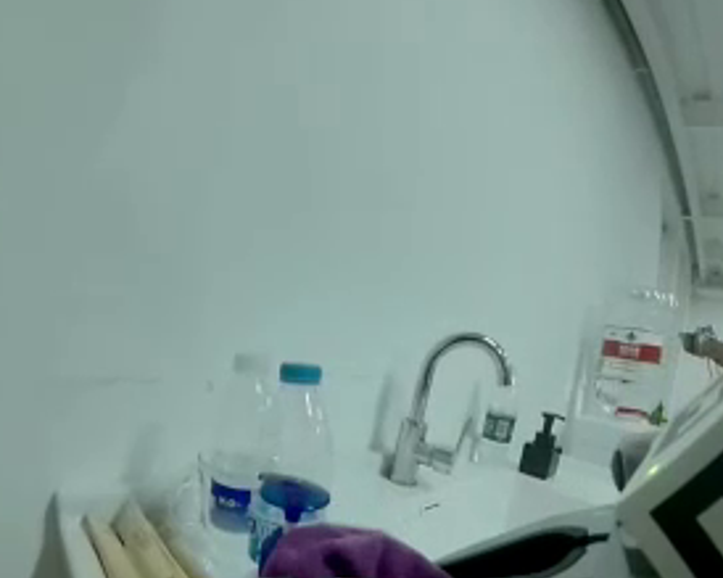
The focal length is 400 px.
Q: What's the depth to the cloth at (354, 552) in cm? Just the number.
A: 15.3
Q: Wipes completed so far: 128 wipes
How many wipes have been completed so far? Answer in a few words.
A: 128 wipes
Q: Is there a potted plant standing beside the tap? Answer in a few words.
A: No, there isn't one.
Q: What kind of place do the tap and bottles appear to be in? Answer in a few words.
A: A white sink area
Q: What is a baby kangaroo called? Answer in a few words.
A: A joey
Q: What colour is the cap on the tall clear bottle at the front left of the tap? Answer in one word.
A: Blue
